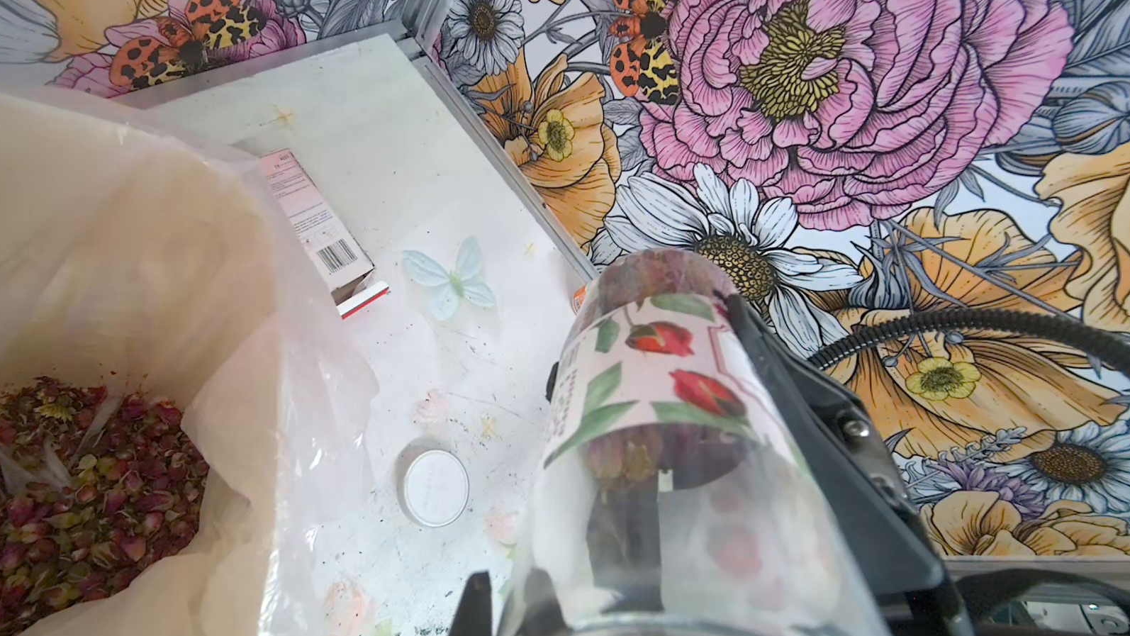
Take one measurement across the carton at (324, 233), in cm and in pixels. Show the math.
True size ≈ 13.3 cm
Edge pixels: (276, 151), (353, 283)
Apparent size = √((353 − 276)² + (283 − 151)²) = 153 px
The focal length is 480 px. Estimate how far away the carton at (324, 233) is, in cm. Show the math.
Depth = focal length × true size ÷ apparent size = 480 × 13.3 ÷ 153 = 41.7 cm
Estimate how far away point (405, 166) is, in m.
0.565
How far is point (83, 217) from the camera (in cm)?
19.0
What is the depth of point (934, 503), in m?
0.639
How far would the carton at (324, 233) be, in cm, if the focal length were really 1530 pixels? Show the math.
Depth = focal length × true size ÷ apparent size = 1530 × 13.3 ÷ 153 = 133.0 cm
